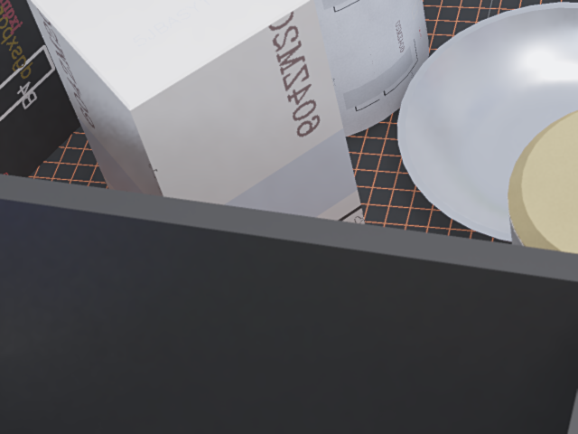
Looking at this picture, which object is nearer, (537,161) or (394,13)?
(537,161)

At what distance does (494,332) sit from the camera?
1.119ft

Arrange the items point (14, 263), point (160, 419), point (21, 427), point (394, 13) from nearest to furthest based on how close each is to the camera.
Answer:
point (14, 263) → point (160, 419) → point (21, 427) → point (394, 13)

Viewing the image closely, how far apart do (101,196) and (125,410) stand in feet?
0.332

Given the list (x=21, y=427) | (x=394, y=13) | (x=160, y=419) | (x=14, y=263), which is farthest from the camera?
(x=394, y=13)

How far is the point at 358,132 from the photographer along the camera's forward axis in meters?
0.582

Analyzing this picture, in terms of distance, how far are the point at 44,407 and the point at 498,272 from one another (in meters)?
0.183

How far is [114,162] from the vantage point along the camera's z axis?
0.502 metres

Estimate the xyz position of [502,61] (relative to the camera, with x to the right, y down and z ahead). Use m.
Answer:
(0.083, -0.061, 0.574)

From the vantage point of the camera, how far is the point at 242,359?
0.389 meters

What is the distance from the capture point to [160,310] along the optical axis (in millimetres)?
381

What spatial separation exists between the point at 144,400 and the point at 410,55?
0.667 feet

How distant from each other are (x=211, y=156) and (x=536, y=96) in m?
0.166

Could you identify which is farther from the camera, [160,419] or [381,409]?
[160,419]

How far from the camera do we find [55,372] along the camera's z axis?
0.430 metres

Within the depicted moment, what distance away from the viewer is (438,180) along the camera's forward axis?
54.1cm

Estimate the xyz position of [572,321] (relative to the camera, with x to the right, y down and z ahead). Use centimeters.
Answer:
(6.3, 2.3, 32.8)

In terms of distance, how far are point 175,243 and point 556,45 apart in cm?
26.7

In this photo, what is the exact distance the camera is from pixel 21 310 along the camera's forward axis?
40.5cm

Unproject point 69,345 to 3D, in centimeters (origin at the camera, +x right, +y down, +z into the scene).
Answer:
(-6.2, 3.6, 41.3)

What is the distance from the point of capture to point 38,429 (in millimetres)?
467

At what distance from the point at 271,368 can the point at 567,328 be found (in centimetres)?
8.9
